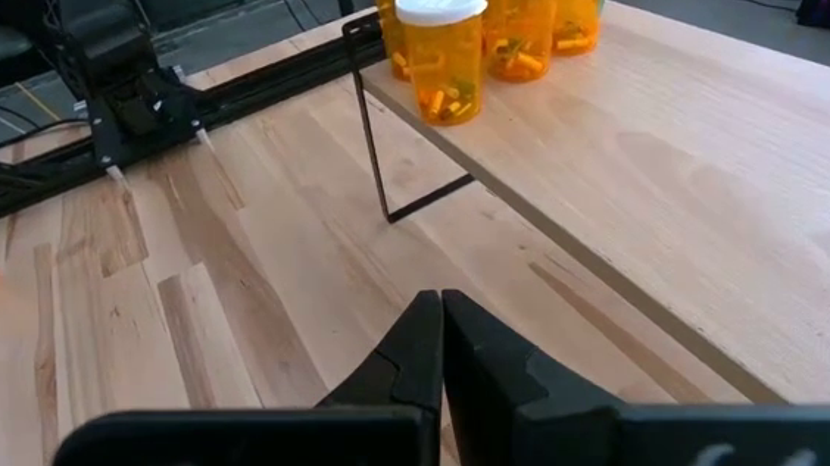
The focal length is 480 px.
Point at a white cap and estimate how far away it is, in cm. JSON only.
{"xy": [439, 3], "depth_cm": 22.7}
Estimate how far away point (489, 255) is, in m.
0.391
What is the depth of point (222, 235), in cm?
45.1
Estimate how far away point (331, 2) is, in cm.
304.1
